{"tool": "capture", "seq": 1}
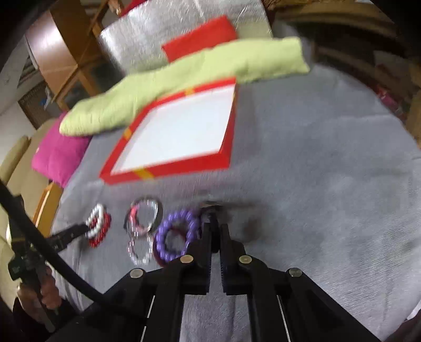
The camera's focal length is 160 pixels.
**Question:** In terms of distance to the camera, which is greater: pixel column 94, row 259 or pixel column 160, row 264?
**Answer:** Pixel column 94, row 259.

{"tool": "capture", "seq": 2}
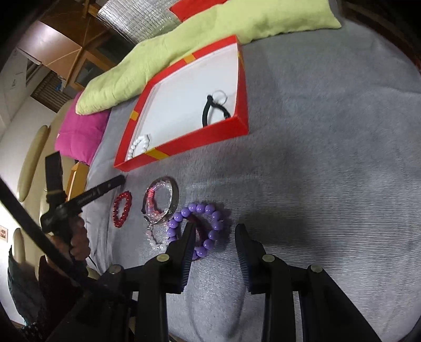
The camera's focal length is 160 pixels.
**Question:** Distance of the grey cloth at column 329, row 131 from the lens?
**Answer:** 0.118 m.

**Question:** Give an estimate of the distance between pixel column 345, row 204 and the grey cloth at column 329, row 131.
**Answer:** 0.070 m.

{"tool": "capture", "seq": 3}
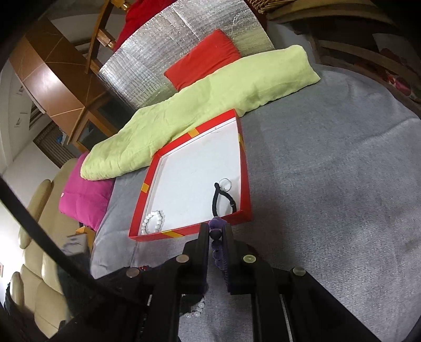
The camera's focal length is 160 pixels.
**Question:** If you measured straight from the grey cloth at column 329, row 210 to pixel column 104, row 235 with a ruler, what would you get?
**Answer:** 0.602 m.

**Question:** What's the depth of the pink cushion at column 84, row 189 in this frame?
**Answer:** 0.544 m.

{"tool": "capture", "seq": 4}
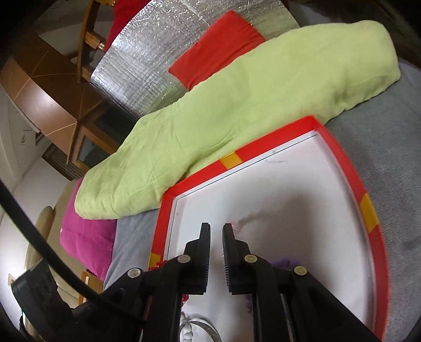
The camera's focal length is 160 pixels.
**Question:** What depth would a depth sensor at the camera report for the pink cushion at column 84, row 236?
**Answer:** 0.407 m.

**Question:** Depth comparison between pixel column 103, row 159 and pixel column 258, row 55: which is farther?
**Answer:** Pixel column 103, row 159.

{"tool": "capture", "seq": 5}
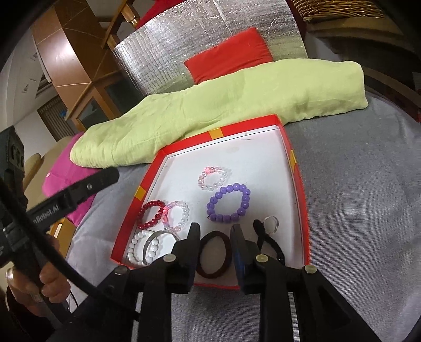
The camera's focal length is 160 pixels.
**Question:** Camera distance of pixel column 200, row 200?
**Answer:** 0.227 m.

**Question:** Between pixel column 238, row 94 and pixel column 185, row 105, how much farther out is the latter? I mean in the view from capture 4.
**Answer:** 0.038 m.

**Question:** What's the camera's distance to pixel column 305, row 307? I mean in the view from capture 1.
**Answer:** 0.041 m.

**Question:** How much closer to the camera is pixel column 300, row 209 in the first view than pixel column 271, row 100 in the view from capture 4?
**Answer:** 0.043 m.

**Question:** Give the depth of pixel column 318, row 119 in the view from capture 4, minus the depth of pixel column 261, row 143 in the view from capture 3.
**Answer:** -0.120 m.

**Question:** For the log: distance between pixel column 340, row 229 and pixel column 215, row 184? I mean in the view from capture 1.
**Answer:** 0.143 m.

